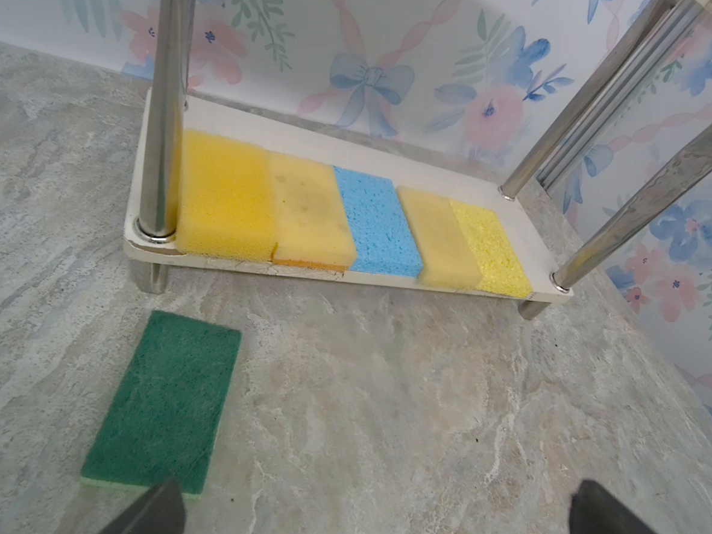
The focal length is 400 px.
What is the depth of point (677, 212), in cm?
73.7
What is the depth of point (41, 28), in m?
0.47
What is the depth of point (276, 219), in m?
0.33
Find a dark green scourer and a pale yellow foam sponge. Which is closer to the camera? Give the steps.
Dark green scourer: pixel (158, 431), depth ~ 26.6 cm
Pale yellow foam sponge: pixel (451, 270), depth ~ 40.2 cm
Compare the depths: 26.6 < 40.2
Closer: dark green scourer
